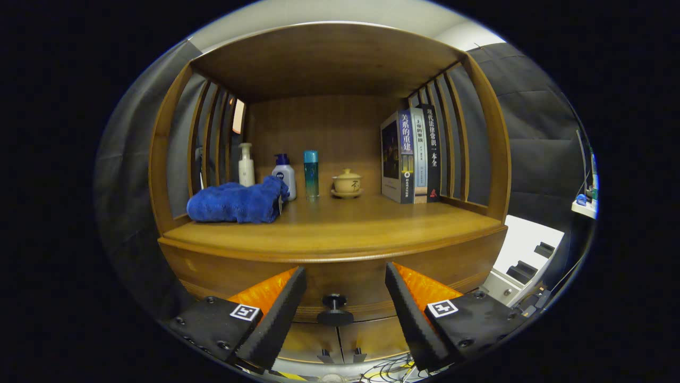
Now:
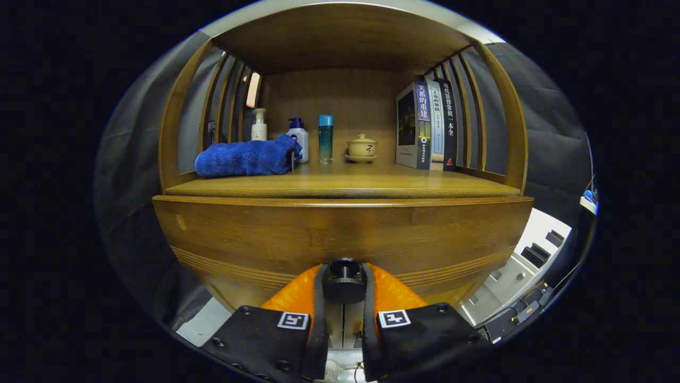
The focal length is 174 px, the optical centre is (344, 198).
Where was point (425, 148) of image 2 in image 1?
[409, 182]
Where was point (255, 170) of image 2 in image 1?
[245, 219]
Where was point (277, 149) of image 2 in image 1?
[264, 200]
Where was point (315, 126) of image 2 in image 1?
[300, 161]
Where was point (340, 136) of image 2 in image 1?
[326, 170]
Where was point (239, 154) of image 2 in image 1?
[228, 204]
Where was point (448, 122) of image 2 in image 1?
[431, 152]
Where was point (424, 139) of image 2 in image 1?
[407, 174]
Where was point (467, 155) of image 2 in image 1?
[451, 184]
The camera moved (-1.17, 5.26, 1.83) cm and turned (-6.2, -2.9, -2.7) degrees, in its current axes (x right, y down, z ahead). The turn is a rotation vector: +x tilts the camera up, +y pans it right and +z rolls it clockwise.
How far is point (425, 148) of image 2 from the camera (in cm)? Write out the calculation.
Match in image 1: (409, 182)
Lens distortion: too large to triangulate
Depth: about 34.2 cm
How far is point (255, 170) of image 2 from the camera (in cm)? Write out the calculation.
Match in image 1: (245, 219)
Lens distortion: too large to triangulate
Depth: about 23.7 cm
